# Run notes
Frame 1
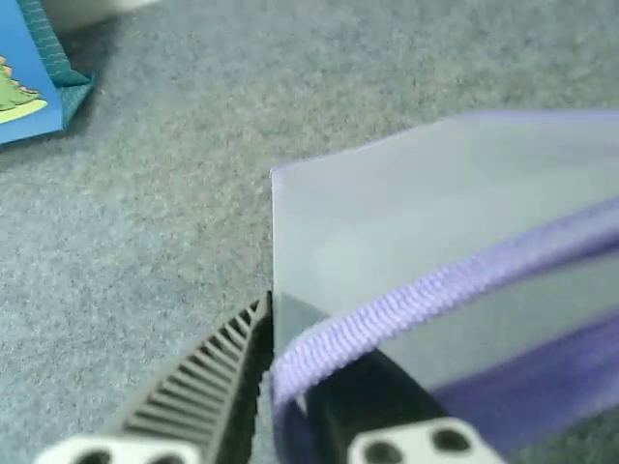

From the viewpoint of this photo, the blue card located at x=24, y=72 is 37.1cm away.
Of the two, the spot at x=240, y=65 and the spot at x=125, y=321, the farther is the spot at x=240, y=65.
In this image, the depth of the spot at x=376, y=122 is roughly 30.6cm.
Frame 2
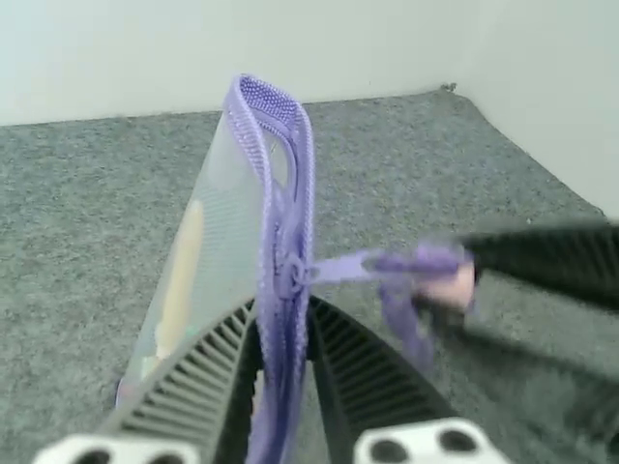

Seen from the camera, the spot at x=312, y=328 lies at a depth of 11.9cm.
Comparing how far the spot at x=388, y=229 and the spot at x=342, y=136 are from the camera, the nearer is the spot at x=388, y=229.
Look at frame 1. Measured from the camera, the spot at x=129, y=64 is 42.0cm away.
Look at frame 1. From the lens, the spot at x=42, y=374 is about 30.6cm away.
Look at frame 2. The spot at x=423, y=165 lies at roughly 55.7cm from the camera.
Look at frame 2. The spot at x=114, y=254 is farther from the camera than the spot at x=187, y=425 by 26.3cm.
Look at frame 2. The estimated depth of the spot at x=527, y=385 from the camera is 11.4cm.
